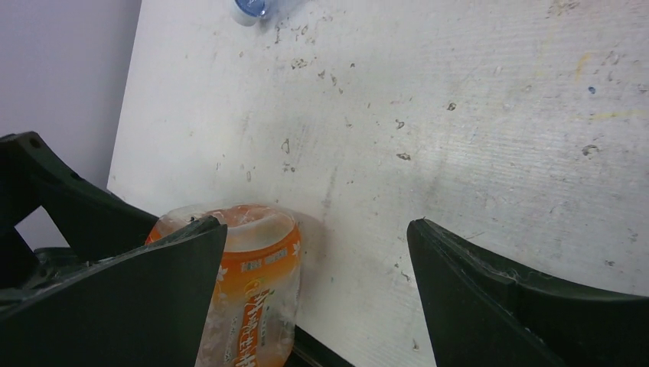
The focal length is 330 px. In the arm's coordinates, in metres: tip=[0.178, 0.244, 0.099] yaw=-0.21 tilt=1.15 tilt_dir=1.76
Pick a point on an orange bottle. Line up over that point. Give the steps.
Orange bottle: at (246, 340)
Going straight down, the gripper lands at: (413, 224)
Offset right in the image: about -0.093 m
Offset up in the image: about -0.078 m
Image right, in the arm's axes = (cos(yaw), sin(yaw)) = (cos(-0.21), sin(-0.21)) = (0.978, -0.208)
Image up, in the arm's axes = (-sin(yaw), cos(yaw)) = (0.208, 0.978)
Move = offset right * image right + offset up * image up = -0.093 * (0.978, -0.208) + (-0.078) * (0.208, 0.978) = (-0.107, -0.057) m
New position = tip + move = (0.178, 0.244) + (-0.107, -0.057) = (0.071, 0.187) m
Distance to move = sqrt((-0.107)^2 + (-0.057)^2) = 0.121 m
Lined up already (within 0.02 m)? 0.121 >= 0.02, so no
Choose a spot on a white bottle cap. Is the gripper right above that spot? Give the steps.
White bottle cap: at (242, 17)
Going straight down, the gripper lands at: (413, 224)
Offset right in the image: about -0.160 m
Offset up in the image: about 0.207 m
Image right, in the arm's axes = (cos(yaw), sin(yaw)) = (cos(-0.21), sin(-0.21)) = (0.978, -0.208)
Image up, in the arm's axes = (-sin(yaw), cos(yaw)) = (0.208, 0.978)
Move = offset right * image right + offset up * image up = -0.160 * (0.978, -0.208) + 0.207 * (0.208, 0.978) = (-0.113, 0.236) m
New position = tip + move = (0.178, 0.244) + (-0.113, 0.236) = (0.065, 0.480) m
Distance to move = sqrt((-0.113)^2 + 0.236^2) = 0.262 m
Lined up (within 0.02 m)? 0.262 >= 0.02, so no
